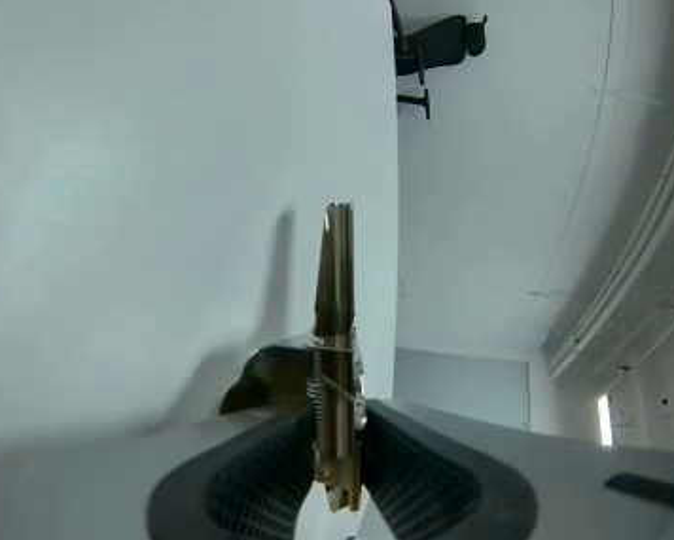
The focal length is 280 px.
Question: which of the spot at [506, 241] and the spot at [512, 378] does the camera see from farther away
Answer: the spot at [512, 378]

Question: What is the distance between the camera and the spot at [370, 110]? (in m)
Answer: approximately 0.31 m

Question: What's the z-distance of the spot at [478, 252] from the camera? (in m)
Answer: approximately 2.99 m

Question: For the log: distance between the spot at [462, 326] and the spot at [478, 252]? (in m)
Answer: approximately 1.48 m

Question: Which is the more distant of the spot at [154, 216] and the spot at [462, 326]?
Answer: the spot at [462, 326]

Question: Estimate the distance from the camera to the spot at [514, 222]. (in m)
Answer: approximately 2.57 m

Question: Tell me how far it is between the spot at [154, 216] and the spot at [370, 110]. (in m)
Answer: approximately 0.29 m

